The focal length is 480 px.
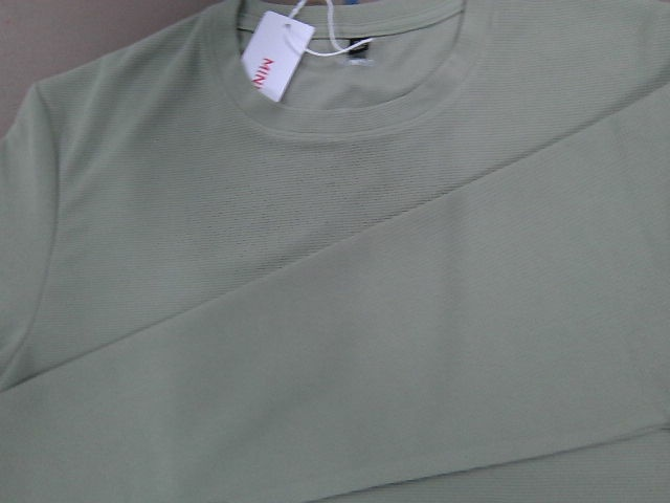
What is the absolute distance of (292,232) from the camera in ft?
1.086

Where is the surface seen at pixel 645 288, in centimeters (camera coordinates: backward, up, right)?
(-29.3, -2.3, 18.7)

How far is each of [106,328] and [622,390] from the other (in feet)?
1.109

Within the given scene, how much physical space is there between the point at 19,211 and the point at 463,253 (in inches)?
12.82

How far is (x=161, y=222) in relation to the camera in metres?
0.345

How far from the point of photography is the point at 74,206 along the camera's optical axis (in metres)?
0.357

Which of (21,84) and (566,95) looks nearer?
(566,95)

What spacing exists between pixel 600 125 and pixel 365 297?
0.187m

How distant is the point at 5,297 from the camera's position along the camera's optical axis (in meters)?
0.357

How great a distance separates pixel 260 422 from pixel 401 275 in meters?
0.134

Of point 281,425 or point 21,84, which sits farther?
point 21,84

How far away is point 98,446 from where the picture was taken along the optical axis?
334 millimetres

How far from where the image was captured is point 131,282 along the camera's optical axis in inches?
13.54

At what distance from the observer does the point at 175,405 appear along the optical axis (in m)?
0.328

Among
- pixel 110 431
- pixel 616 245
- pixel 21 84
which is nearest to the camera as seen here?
pixel 616 245

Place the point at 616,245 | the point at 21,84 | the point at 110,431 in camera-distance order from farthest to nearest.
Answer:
1. the point at 21,84
2. the point at 110,431
3. the point at 616,245

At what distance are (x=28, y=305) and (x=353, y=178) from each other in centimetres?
25.4

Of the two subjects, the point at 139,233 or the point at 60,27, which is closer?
the point at 139,233

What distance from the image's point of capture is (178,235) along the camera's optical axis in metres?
0.342

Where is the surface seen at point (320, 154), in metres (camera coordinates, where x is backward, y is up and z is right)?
(-0.334, 0.066, -0.011)

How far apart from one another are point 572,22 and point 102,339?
0.387m

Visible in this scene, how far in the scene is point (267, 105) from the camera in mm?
343

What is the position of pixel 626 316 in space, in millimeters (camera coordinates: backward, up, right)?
(-291, -40, 175)
